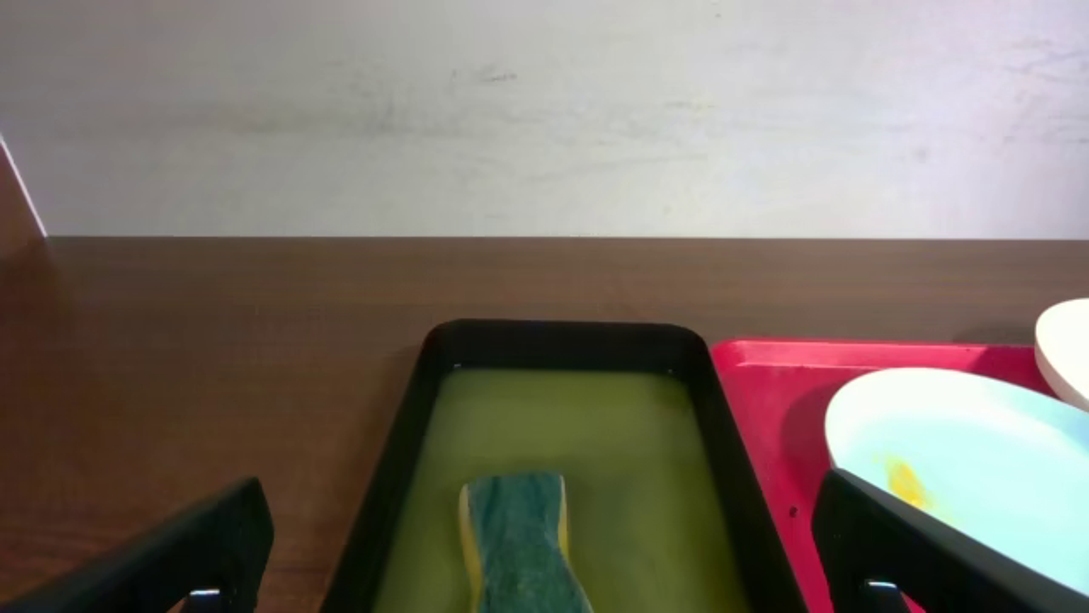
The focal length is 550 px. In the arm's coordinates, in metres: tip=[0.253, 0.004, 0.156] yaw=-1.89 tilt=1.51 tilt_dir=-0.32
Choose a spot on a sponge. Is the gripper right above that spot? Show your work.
Sponge: at (513, 504)
Where the gripper would land: below the image
Offset right in the image ≈ -0.015 m
Offset up in the image ≈ 0.122 m
Image right, in the arm's axes = (cos(yaw), sin(yaw)) = (cos(-1.89), sin(-1.89)) = (-0.314, -0.949)
Image up, in the arm's axes = (-sin(yaw), cos(yaw)) = (0.949, -0.314)
Move = offset right × image right + offset up × image up = -0.015 × (-0.314, -0.949) + 0.122 × (0.949, -0.314) = (0.120, -0.024) m
Goal = tip + move = (0.253, 0.004) + (0.120, -0.024) = (0.373, -0.020) m
Length of the move = √(0.120² + (-0.024)²) = 0.122 m
Lined up (within 0.02 m)? 0.122 ≥ 0.02, so no
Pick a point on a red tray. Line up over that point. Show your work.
Red tray: at (780, 375)
Where the gripper would land: below the image
Offset right in the image ≈ 0.173 m
Offset up in the image ≈ 0.261 m
Image right, in the arm's axes = (cos(yaw), sin(yaw)) = (cos(-1.89), sin(-1.89)) = (-0.314, -0.949)
Image up, in the arm's axes = (-sin(yaw), cos(yaw)) = (0.949, -0.314)
Move = offset right × image right + offset up × image up = 0.173 × (-0.314, -0.949) + 0.261 × (0.949, -0.314) = (0.193, -0.246) m
Goal = tip + move = (0.253, 0.004) + (0.193, -0.246) = (0.446, -0.242) m
Length of the move = √(0.193² + (-0.246)²) = 0.313 m
Lined up before the move (within 0.02 m)? 0.313 ≥ 0.02, so no
